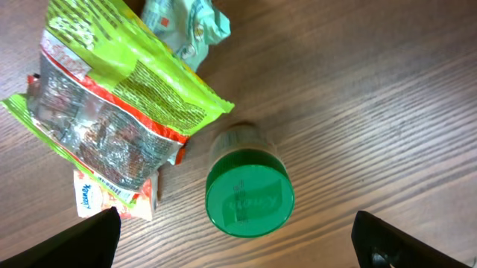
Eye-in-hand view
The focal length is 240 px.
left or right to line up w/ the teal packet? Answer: left
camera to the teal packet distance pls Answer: 16.9 cm
